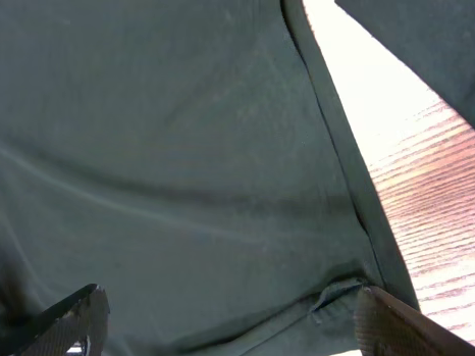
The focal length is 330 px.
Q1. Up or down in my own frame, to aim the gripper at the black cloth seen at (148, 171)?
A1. You'd move down.

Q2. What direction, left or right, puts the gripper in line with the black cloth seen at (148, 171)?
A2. Left, as far as I can tell.

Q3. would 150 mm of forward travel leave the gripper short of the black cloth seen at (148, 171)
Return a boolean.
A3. true

